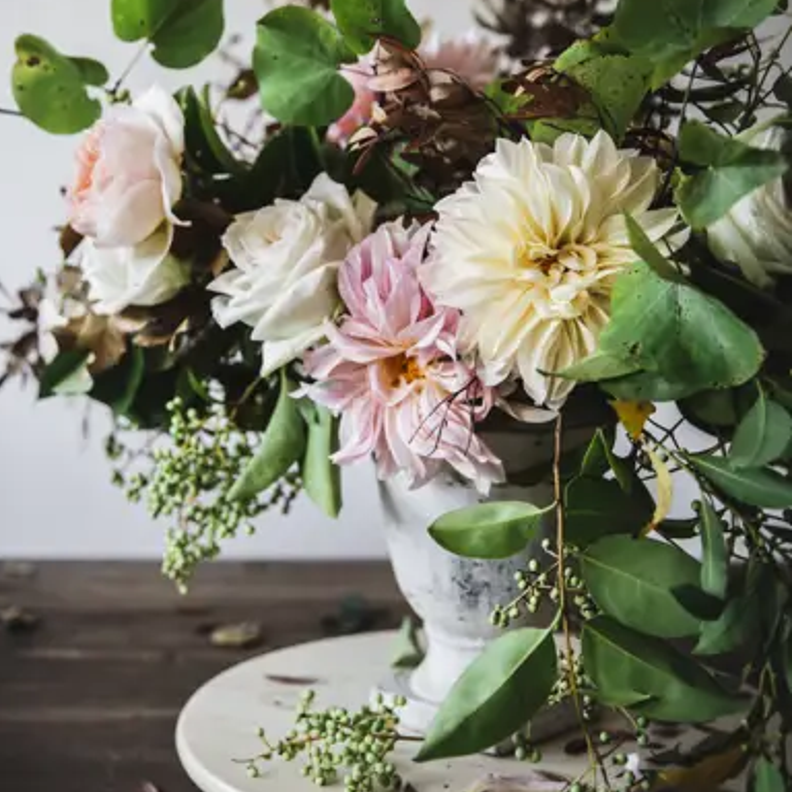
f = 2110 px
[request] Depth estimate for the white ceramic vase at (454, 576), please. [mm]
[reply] 1005
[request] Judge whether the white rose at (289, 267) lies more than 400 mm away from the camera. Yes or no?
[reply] Yes.
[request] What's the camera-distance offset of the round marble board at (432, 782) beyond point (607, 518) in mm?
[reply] 132
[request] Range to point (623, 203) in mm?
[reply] 862
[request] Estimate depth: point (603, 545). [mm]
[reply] 853
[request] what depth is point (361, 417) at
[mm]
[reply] 907
